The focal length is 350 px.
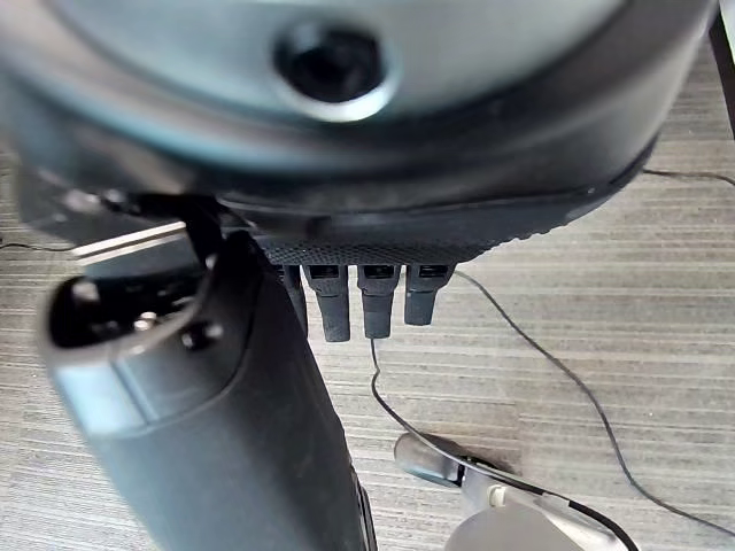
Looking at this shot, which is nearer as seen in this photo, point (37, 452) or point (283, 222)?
point (283, 222)

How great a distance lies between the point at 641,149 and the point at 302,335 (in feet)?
0.245

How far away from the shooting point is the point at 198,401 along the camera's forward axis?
0.137 ft

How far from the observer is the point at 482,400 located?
0.624 m

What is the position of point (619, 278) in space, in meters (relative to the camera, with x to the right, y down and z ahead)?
(0.451, -0.016, 0.619)

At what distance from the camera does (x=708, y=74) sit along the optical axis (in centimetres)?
65.8

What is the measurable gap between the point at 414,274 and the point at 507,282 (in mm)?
572

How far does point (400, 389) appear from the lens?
0.653 m

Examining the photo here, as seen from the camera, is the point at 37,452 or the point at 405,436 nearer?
the point at 405,436

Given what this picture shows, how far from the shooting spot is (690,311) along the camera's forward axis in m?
0.590

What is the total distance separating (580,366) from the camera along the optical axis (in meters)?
0.604

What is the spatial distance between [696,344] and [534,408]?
0.287m

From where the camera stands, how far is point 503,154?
56 millimetres

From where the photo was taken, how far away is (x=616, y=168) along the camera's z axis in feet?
0.219

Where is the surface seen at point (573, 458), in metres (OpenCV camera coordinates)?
(0.348, 0.288, 0.583)

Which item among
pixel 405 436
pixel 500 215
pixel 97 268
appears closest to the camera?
pixel 97 268

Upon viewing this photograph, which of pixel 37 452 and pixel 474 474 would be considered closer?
pixel 474 474

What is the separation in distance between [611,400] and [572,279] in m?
0.214

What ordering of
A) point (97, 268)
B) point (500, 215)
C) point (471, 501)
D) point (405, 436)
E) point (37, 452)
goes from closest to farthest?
1. point (97, 268)
2. point (500, 215)
3. point (471, 501)
4. point (405, 436)
5. point (37, 452)

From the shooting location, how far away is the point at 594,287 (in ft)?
2.043

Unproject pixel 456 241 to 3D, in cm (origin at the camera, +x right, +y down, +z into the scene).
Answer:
(2.0, -1.0, 7.7)

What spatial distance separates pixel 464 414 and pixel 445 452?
0.249ft

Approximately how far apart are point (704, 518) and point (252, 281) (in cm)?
81.8
